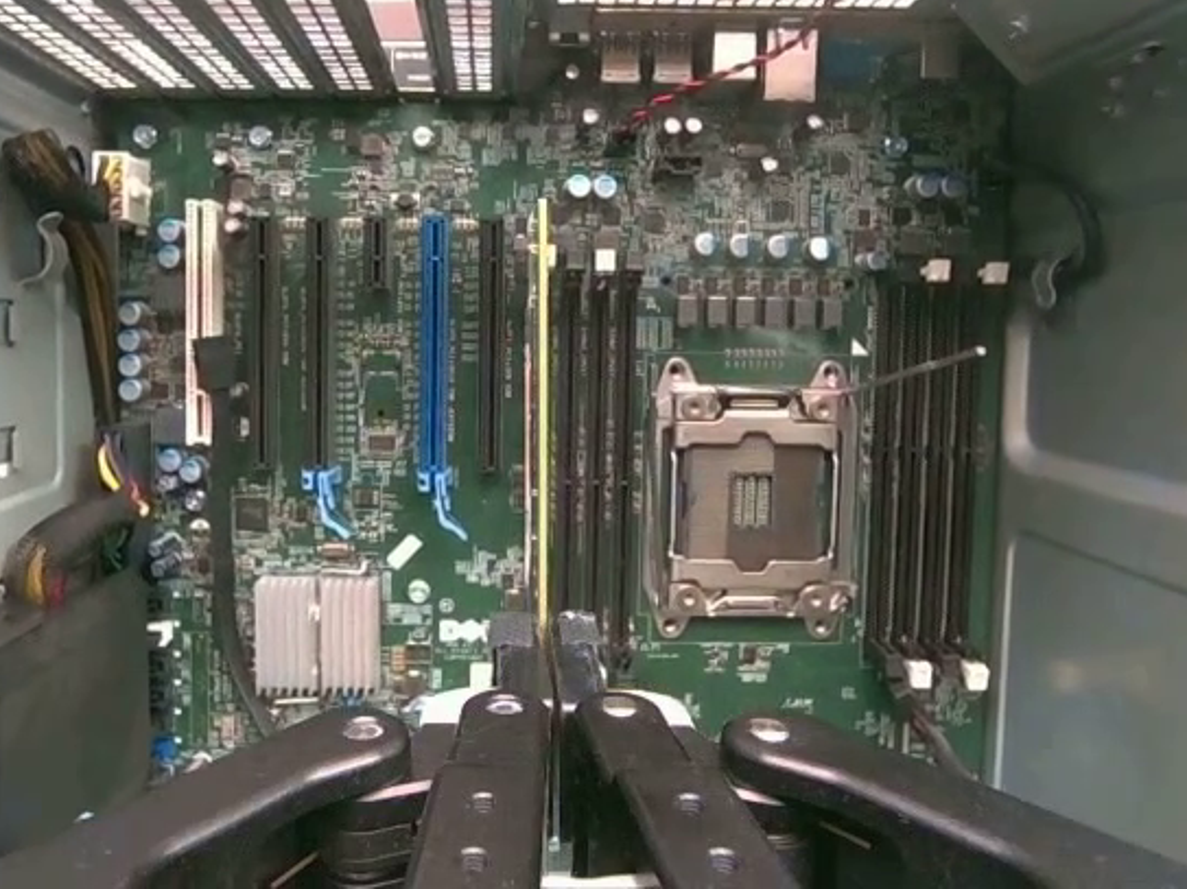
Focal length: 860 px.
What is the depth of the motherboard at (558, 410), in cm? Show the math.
True size: about 32.0 cm
Edge pixels: (125, 412), (997, 408)
Size in pixels = sqrt((997 - 125)^2 + (412 - 408)^2) = 872 px
Depth = focal length * true size / size in pixels = 860 * 32.0 / 872 = 31.6 cm
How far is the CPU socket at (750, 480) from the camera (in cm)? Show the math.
True size: about 8.4 cm
Edge pixels: (750, 387), (750, 617)
Size in pixels = 617 - 387 = 230 px
Depth = focal length * true size / size in pixels = 860 * 8.4 / 230 = 31.4 cm
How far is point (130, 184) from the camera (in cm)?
29.0
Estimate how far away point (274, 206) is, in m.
0.31
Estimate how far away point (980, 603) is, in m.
0.32
